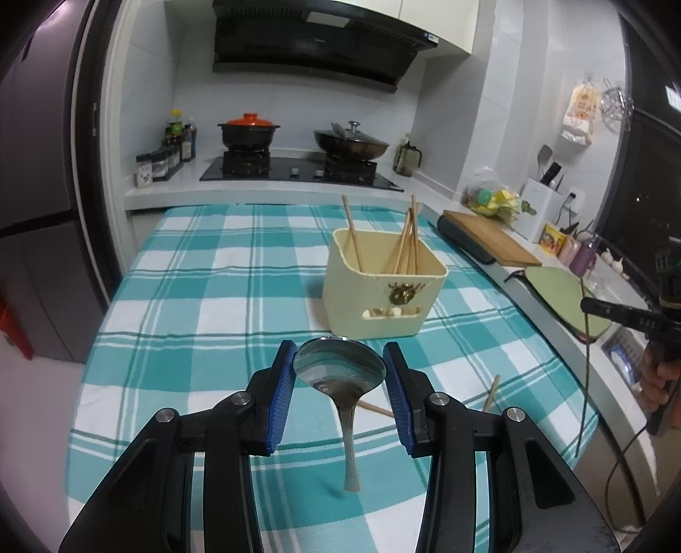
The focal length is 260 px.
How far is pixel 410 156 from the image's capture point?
48.16 inches

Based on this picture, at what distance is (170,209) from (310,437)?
73.2cm

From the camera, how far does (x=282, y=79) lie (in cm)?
94.6

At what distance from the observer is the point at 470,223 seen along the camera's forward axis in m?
0.745

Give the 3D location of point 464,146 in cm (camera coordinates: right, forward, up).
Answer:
(53.8, 91.5, 57.5)

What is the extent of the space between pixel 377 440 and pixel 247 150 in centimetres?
99.2

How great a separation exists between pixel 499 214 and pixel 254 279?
963 millimetres

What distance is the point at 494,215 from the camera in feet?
3.033

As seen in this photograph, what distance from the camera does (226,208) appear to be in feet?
2.282

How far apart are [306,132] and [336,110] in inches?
7.42

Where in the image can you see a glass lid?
(361, 137)

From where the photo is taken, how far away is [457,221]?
0.744 meters

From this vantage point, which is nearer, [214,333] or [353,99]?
[214,333]

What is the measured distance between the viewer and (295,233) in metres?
0.635

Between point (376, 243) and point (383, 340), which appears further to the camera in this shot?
point (376, 243)

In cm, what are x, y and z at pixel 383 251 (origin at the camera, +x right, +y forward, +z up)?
(7.9, 45.2, 5.2)

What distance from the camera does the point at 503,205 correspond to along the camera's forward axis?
33.37 inches

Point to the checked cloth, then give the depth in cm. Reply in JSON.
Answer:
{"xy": [191, 272], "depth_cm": 45.0}

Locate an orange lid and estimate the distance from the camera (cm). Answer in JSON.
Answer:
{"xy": [250, 121], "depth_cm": 80.2}

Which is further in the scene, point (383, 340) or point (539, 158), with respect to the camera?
point (539, 158)
